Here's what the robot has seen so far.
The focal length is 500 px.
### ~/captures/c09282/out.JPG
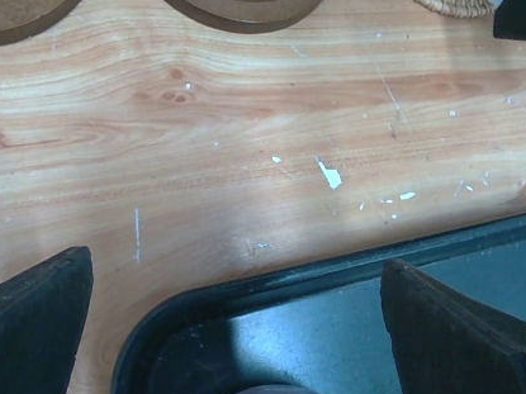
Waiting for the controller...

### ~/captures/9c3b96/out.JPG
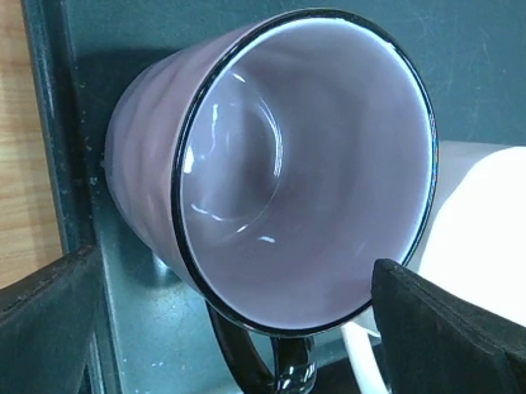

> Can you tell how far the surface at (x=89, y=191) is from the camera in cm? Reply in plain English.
18.6 centimetres or so.
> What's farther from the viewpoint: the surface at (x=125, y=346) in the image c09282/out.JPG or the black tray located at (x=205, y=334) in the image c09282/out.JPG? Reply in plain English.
Looks like the black tray located at (x=205, y=334) in the image c09282/out.JPG.
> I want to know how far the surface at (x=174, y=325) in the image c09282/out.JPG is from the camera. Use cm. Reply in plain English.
The depth is 19.1 centimetres.
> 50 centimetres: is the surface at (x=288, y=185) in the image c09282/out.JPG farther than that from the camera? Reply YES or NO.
NO
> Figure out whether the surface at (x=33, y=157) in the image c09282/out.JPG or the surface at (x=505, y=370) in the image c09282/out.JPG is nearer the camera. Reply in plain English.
The surface at (x=505, y=370) in the image c09282/out.JPG is closer.
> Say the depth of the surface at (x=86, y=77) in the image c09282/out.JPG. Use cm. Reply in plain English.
20.4 centimetres.
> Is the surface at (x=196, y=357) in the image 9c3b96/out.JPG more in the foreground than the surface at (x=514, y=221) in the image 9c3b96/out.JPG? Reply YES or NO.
NO
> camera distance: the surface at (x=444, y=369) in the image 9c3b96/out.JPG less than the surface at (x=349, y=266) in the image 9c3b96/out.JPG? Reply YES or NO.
YES
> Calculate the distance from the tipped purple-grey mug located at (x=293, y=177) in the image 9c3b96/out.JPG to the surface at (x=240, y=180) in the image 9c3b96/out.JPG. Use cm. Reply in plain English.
Best guess: 2.3 centimetres.
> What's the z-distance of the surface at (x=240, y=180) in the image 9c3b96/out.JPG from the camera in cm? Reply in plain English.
21.1 centimetres, roughly.
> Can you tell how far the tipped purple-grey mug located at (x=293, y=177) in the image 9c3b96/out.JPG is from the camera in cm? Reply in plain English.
It's 20.8 centimetres away.
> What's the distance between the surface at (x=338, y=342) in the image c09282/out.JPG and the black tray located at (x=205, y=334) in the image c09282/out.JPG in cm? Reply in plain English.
It comes to 6.1 centimetres.
